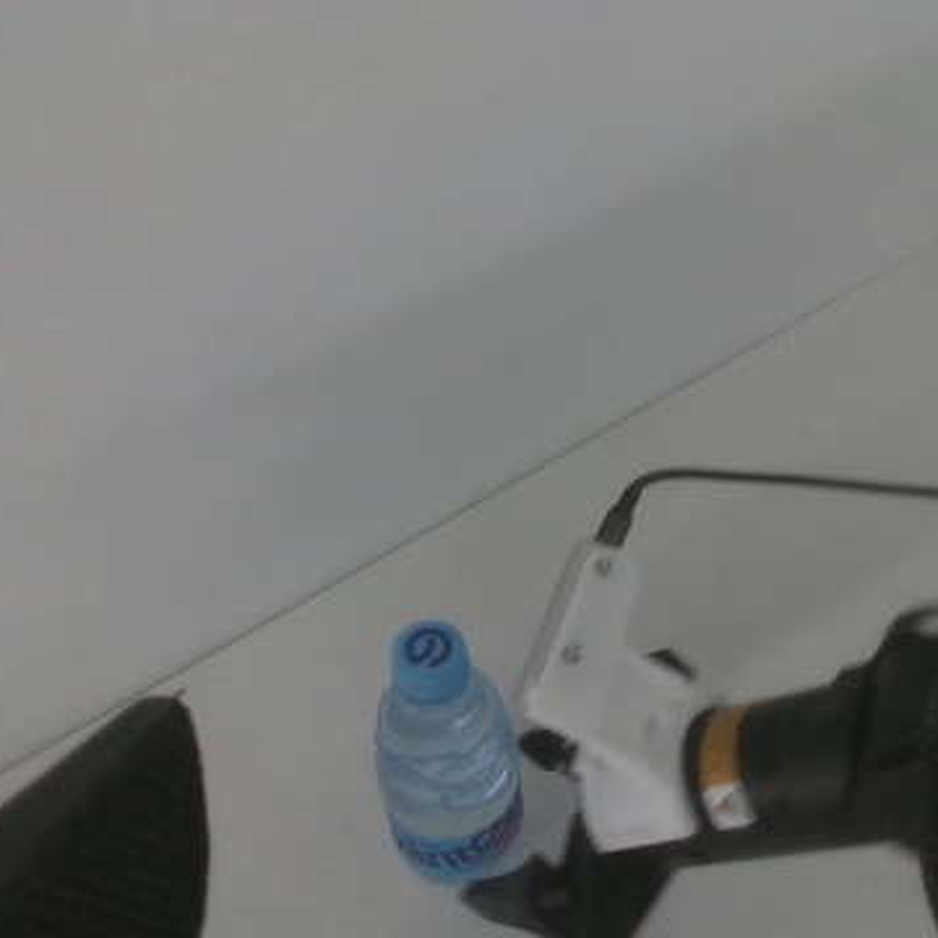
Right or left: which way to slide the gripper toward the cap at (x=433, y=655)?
left
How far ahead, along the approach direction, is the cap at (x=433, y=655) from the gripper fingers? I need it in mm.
330
